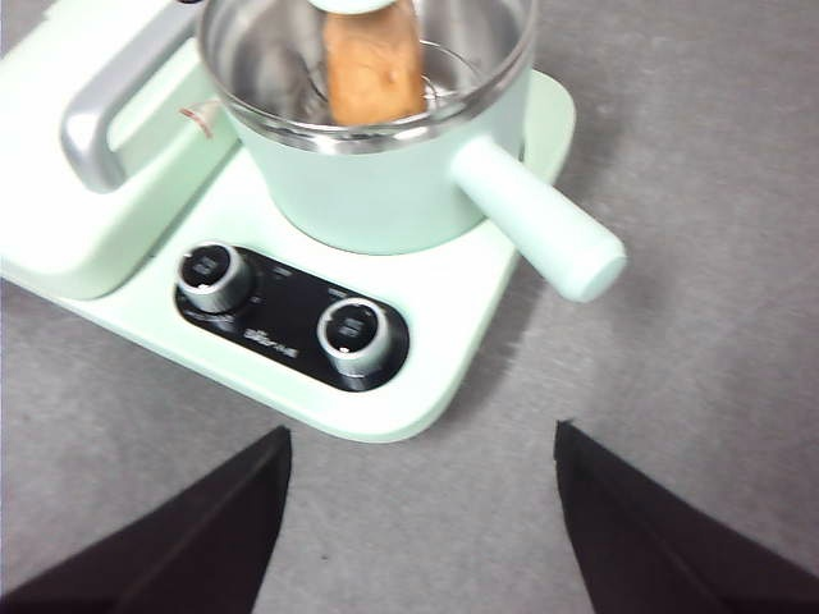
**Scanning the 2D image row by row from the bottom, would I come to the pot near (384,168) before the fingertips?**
no

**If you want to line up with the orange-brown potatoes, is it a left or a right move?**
left

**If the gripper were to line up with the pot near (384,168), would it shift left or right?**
left

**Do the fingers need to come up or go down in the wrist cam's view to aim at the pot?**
up

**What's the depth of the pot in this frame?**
about 0.251 metres

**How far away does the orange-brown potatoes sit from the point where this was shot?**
about 0.264 metres

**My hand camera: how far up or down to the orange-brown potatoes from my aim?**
0.079 metres up

